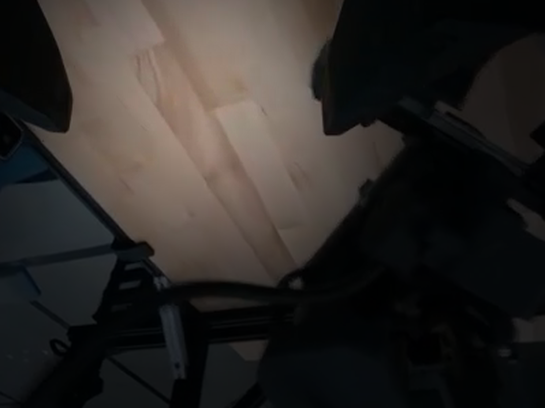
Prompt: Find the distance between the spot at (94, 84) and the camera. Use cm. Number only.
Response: 40.7

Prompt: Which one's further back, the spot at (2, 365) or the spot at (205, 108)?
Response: spot at (2, 365)

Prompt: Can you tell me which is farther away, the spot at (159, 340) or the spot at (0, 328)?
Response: spot at (0, 328)

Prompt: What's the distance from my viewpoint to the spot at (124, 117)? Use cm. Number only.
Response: 43.5

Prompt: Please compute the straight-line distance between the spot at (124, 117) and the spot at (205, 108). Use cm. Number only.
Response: 8.6

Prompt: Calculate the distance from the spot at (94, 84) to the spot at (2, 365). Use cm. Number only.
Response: 394.2

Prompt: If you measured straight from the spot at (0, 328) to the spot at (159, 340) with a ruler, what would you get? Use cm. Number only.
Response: 279.7

